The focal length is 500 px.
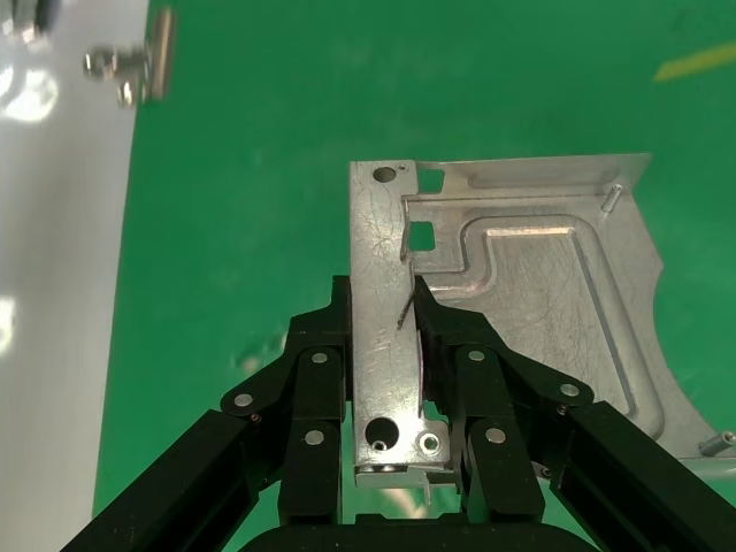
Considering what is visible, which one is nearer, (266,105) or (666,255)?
(666,255)

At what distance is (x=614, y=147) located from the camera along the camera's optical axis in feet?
0.842

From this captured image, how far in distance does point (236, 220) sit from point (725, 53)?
27.2 centimetres

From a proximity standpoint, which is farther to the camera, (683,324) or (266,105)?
(266,105)

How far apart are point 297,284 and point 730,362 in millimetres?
201

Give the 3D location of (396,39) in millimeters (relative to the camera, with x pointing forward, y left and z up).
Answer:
(306, -17, 144)

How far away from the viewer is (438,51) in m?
0.298

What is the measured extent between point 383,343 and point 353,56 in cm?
22.5

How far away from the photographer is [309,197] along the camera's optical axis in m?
0.286

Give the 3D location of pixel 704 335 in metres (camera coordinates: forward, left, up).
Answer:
(0.221, -0.145, -0.026)

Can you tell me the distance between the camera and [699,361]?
0.218 metres

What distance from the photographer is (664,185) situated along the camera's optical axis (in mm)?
245

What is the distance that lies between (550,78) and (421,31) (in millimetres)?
83

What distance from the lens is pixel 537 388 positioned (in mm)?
114

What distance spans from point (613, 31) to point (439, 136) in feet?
0.356

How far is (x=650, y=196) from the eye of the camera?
24.5 centimetres

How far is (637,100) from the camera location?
26.2 cm

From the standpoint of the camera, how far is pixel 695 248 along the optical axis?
23.3 cm

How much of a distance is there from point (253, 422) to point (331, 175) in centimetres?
20.2

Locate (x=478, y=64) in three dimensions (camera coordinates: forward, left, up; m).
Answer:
(0.289, -0.063, 0.120)
